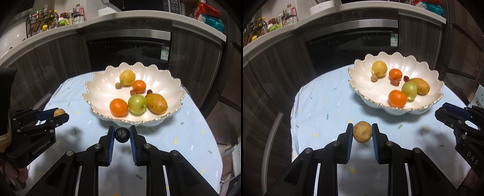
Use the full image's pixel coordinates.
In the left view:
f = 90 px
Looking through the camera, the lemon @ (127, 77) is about 0.300 m away.
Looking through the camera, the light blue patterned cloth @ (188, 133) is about 0.182 m away.
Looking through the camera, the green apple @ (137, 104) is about 0.212 m away.
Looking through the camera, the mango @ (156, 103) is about 0.215 m away.
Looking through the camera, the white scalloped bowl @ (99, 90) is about 0.288 m away.
